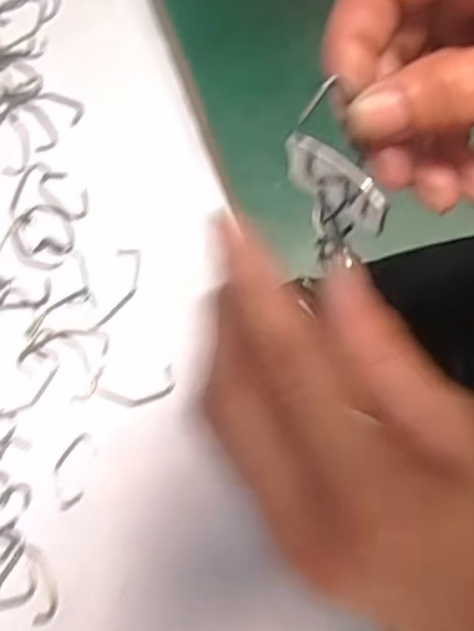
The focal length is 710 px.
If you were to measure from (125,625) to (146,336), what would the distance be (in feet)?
0.387

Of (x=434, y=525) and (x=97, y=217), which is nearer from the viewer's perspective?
(x=434, y=525)

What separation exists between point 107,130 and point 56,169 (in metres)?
0.034

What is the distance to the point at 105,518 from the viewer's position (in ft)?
1.046

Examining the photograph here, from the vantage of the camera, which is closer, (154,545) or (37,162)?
(154,545)

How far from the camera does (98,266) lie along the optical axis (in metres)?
0.343

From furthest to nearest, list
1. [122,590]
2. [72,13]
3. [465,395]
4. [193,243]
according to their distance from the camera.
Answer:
[72,13], [193,243], [122,590], [465,395]

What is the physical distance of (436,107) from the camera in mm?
176

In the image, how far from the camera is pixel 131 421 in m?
0.327

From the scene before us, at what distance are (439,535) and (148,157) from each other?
0.791 ft

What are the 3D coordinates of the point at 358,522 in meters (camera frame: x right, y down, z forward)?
(0.028, 0.046, 0.173)

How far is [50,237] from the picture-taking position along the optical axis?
0.348 metres

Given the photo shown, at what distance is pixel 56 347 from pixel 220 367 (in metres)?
0.166

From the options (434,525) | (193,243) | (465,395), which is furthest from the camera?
(193,243)

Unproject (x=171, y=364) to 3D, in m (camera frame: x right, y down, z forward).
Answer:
(-0.031, 0.021, 0.334)

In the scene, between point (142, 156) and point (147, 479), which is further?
point (142, 156)

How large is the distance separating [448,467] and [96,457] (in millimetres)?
180

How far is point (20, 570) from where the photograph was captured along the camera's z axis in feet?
1.036

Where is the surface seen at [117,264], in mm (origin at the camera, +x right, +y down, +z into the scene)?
(-58, -26, 343)

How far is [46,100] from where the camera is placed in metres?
0.364

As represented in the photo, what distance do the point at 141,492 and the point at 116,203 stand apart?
0.136 meters

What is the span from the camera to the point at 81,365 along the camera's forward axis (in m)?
0.334

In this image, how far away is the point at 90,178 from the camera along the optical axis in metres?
0.354
